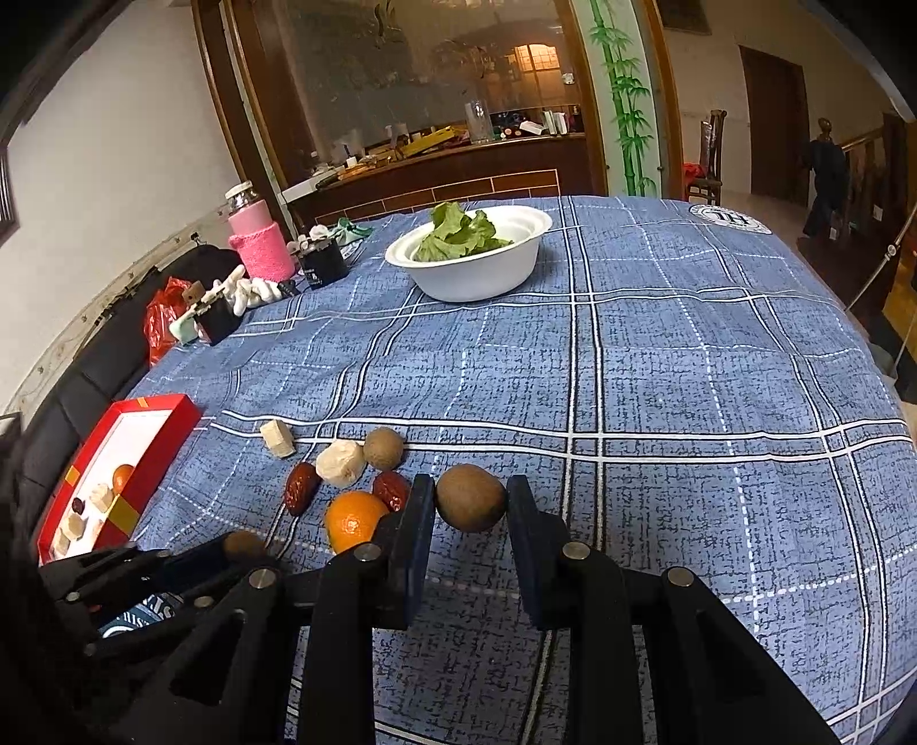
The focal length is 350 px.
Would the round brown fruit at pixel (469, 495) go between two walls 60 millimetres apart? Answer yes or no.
yes
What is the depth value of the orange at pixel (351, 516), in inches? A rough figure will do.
~5 inches
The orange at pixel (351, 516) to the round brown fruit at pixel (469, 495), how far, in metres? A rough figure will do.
~0.06 metres
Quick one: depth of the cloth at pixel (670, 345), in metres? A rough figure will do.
~0.20 metres
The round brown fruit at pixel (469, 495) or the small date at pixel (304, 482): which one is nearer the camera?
the round brown fruit
